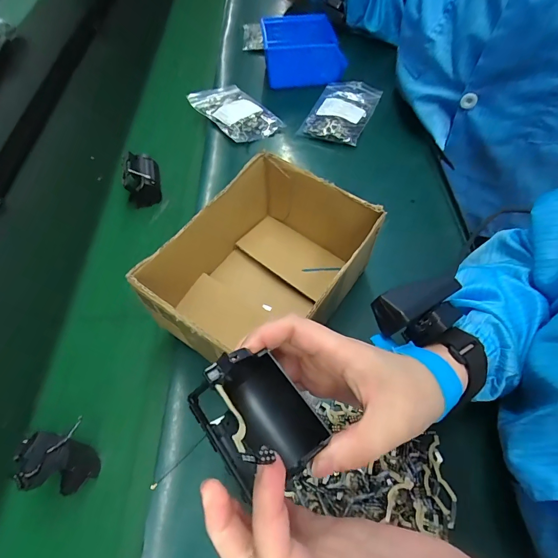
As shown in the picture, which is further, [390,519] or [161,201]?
[161,201]

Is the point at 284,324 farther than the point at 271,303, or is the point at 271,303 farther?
the point at 271,303

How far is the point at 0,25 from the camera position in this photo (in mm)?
788

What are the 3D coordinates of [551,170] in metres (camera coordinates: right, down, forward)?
(0.390, -0.156, 0.498)

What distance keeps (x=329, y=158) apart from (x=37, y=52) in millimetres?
861

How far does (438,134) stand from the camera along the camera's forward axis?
20.65 inches

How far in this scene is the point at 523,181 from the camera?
20.56 inches

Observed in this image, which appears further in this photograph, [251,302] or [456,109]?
[456,109]

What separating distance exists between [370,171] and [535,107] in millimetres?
210

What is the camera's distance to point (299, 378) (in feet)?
0.80

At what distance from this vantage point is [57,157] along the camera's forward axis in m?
0.64

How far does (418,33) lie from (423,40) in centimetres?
1.1

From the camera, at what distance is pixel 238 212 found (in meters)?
0.39

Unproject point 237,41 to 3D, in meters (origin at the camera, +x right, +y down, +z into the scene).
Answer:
(-0.083, -0.474, 0.694)

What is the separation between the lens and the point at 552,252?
278 millimetres

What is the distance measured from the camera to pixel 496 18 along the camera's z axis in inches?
15.36

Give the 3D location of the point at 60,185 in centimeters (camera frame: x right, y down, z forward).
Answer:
(-39.4, -16.9, 62.8)

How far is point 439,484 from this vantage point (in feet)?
0.98

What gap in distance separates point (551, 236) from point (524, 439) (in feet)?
0.52

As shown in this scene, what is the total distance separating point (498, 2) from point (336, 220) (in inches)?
11.68

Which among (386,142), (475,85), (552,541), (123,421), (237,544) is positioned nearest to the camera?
(237,544)

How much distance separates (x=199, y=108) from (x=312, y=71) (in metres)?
0.22

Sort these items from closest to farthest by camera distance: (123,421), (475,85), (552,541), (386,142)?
(552,541)
(123,421)
(475,85)
(386,142)
